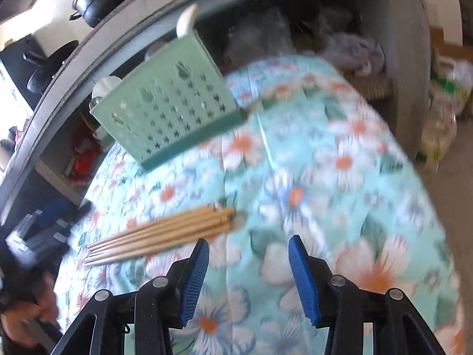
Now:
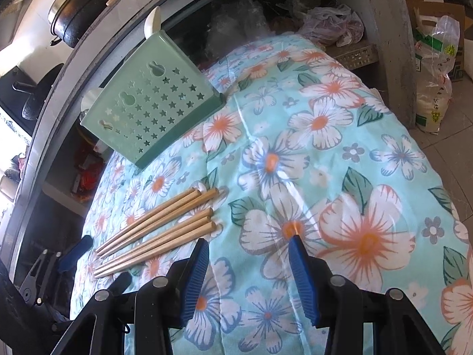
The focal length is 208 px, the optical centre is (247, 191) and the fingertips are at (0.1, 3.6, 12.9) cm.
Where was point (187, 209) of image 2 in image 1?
[201, 229]
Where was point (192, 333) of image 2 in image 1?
[200, 354]
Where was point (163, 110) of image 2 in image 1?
[181, 115]
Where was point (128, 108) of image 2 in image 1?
[144, 105]
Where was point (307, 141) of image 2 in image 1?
[332, 181]
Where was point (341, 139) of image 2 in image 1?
[363, 184]
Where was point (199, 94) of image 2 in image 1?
[221, 106]
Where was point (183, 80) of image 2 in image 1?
[208, 87]
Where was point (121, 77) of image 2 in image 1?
[143, 72]
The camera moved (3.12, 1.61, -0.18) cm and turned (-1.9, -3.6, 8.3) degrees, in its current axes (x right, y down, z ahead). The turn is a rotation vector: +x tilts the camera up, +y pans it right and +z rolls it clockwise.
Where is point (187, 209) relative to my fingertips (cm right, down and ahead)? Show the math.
Same point in image 1: (201, 229)
Lens distortion: small
With the camera's turn undone = (201, 229) rotated by (1.9, 3.6, -8.3) degrees = (220, 227)
Parallax in x = 220 - 187 = 33 px
Pixels from centre = 220 - 247 = -27 px
Depth = (focal length * move right - pixels from centre * move ahead) / parallax = (208 * 3.12 - (-27) * (-0.18)) / 33 = (648.96 - 4.86) / 33 = 644.1 / 33 = 19.5 cm
Right of the camera ≈ -5.8 cm
Down from the camera ≈ 1.7 cm
From the fingertips = (right, down, depth) - fingertips = (-5.8, 1.7, 19.5) - (0.1, 3.6, 12.9) = (-5.9, -1.9, 6.6) cm
Is that point where the fingertips would close? no
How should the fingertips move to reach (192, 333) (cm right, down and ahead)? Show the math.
Same point in image 1: (200, 354)
Lens distortion: too large to triangulate
Depth ≈ 12.4 cm
Right of the camera ≈ -4.1 cm
Down from the camera ≈ 10.5 cm
From the fingertips = (right, down, depth) - fingertips = (-4.1, 10.5, 12.4) - (0.1, 3.6, 12.9) = (-4.2, 6.9, -0.5) cm
Is that point where the fingertips would close? no
